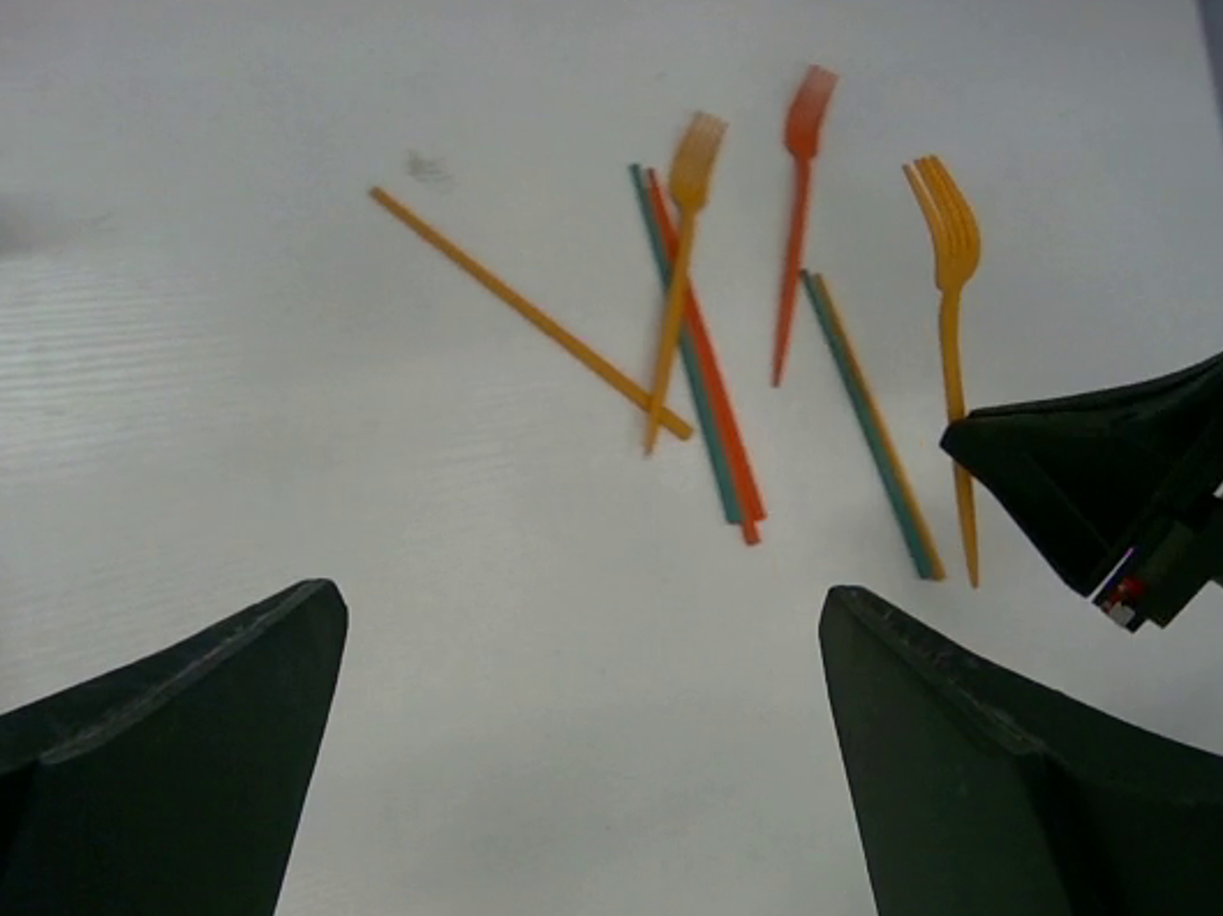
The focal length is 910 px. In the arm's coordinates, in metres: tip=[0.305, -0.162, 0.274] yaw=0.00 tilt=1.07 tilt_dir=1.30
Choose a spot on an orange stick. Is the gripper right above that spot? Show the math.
Orange stick: at (745, 482)
Where the gripper would land: (332, 604)
Offset right in the image ≈ 0.200 m
Offset up in the image ≈ 0.065 m
Image right, in the arm's axes = (cos(yaw), sin(yaw)) = (cos(0.00), sin(0.00)) = (1.000, 0.000)
Image up, in the arm's axes = (-sin(yaw), cos(yaw)) = (0.000, 1.000)
Move = offset right · image right + offset up · image up = 0.200 · (1.000, 0.000) + 0.065 · (0.000, 1.000) = (0.200, 0.065) m
New position = tip + move = (0.305, -0.162) + (0.200, 0.065) = (0.505, -0.097) m
Length of the move = √(0.200² + 0.065²) = 0.210 m
Lined up (within 0.02 m)? 0.210 ≥ 0.02, so no
